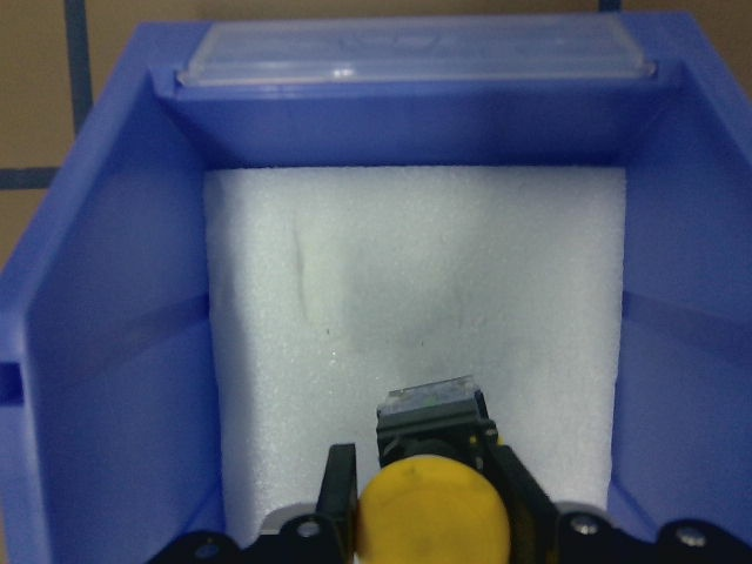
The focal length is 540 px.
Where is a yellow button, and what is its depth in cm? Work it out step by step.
Position in the image: (427, 510)
Opposite edges: (358, 509), (505, 509)
Apparent size = 505 - 358 = 147 px
True size ~ 3.6 cm
Distance = focal length * true size / apparent size = 540 * 3.6 / 147 = 13.2 cm
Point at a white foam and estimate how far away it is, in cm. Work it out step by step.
Position in the image: (364, 282)
Opposite edges: (215, 358), (618, 340)
Apparent size = sqrt((618 - 215)**2 + (358 - 340)**2) = 403 px
True size ~ 16.8 cm
Distance = focal length * true size / apparent size = 540 * 16.8 / 403 = 22.5 cm
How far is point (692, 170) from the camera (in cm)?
17.3
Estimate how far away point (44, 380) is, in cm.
12.8
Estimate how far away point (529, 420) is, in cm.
23.0
